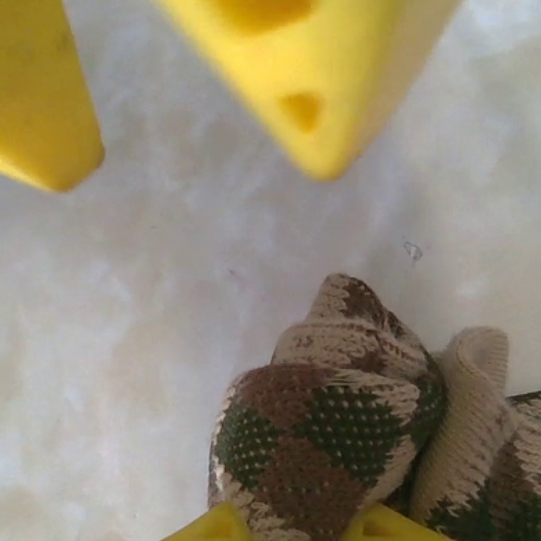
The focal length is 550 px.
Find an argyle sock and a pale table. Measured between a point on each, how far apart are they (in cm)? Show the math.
Argyle sock: pixel (322, 433), depth ≈ 7.9 cm
Pale table: pixel (2, 409), depth ≈ 13.7 cm
Offset across the image ≈ 7.6 cm
Depth offset = 13.7 − 7.9 = 5.8 cm
Distance = √(offset across the image² + depth offset²) = √(7.6² + 5.8²) = 9.6 cm
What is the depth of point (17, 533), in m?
0.126
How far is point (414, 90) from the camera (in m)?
0.154
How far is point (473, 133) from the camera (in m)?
0.145
